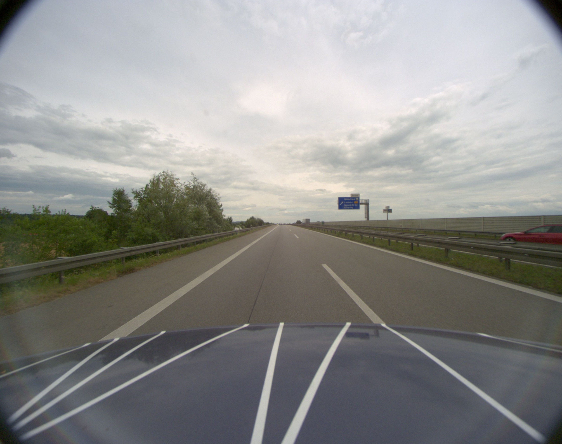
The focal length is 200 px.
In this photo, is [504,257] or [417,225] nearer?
[504,257]

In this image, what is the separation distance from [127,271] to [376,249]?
11.2 m

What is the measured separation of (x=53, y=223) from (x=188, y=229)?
687 cm

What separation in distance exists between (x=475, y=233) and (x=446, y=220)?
20.9 feet

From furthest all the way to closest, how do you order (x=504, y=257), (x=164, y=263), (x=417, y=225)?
(x=417, y=225)
(x=164, y=263)
(x=504, y=257)

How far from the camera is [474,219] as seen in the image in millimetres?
22300

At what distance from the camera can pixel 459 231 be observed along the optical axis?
2240 centimetres

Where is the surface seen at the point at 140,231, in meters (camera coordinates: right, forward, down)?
(-9.92, 13.84, 0.52)

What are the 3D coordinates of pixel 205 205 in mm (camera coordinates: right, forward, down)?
(-8168, 21133, -1974)

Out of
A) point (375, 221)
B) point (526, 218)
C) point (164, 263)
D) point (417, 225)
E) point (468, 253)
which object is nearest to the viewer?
point (468, 253)

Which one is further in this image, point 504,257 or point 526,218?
point 526,218

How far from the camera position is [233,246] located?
13958 millimetres

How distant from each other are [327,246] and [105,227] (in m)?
18.2

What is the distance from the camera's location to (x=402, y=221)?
36470 mm

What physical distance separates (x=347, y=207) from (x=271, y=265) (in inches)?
2035

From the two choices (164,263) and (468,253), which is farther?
(164,263)

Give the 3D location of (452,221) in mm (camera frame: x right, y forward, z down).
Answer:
(21855, 25316, -399)

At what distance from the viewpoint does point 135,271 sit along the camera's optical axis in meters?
6.87

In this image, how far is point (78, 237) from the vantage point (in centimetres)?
1080

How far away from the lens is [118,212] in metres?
18.1

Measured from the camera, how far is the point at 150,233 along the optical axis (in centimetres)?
1318

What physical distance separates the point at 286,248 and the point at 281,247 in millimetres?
493

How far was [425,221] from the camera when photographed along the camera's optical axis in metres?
30.4
